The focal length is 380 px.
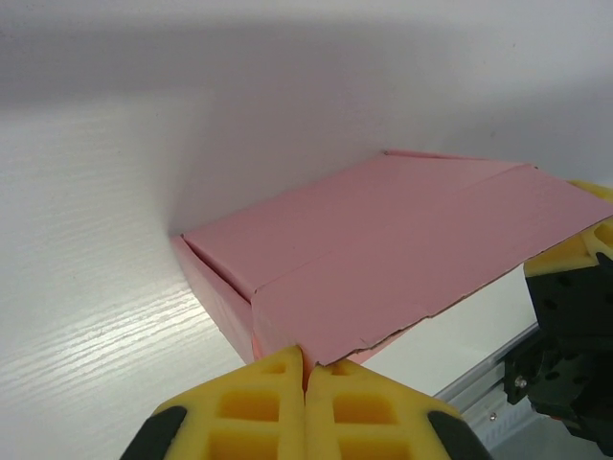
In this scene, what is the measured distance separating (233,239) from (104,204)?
64 millimetres

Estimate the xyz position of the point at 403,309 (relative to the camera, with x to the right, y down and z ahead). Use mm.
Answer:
(26, 20, 96)

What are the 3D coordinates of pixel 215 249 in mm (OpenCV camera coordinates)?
(-38, 8, 160)

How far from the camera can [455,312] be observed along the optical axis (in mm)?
338

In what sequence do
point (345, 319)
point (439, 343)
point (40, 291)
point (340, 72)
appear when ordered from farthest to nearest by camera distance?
point (439, 343) → point (340, 72) → point (40, 291) → point (345, 319)

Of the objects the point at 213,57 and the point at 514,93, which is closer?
the point at 213,57

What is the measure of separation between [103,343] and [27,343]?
0.104 ft

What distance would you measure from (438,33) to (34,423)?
1.074 ft

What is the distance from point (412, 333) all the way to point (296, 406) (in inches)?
10.63

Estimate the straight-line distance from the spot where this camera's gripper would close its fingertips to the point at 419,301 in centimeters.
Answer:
3.3

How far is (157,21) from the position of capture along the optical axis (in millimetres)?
168

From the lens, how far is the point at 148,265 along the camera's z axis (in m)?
0.190

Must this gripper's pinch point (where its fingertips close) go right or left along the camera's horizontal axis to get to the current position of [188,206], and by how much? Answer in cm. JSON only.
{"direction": "left", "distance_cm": 6.1}

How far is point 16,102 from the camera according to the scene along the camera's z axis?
0.149m

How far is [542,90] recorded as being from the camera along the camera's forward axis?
0.336 metres

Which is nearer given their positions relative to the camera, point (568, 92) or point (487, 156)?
point (487, 156)

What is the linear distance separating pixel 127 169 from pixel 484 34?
10.63 inches

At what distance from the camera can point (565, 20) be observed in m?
0.331

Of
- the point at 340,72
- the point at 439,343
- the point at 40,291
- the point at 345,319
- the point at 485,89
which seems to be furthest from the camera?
the point at 439,343

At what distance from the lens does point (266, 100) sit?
203mm

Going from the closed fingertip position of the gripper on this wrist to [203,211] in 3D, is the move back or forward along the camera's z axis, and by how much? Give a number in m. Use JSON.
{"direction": "forward", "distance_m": 0.105}

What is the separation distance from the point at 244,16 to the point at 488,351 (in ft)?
1.235

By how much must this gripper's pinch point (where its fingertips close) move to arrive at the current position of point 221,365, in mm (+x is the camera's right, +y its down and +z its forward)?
(-51, 47, 132)

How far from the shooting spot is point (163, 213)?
188 millimetres

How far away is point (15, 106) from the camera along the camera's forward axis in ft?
0.488

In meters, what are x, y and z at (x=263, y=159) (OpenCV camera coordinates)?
(-0.022, -0.039, 0.210)

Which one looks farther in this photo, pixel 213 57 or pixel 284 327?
pixel 213 57
